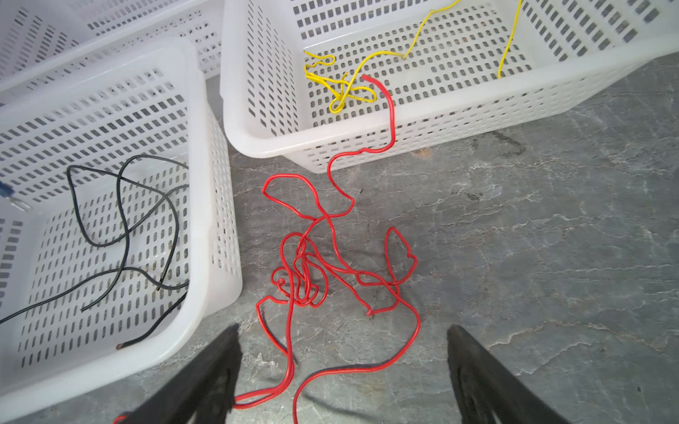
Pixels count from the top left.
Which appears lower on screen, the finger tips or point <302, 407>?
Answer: point <302, 407>
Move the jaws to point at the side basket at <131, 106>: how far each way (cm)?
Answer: 22.8 left; 6.0 up
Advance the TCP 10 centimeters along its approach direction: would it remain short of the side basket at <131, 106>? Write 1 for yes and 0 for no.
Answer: 1
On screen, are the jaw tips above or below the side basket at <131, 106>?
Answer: below
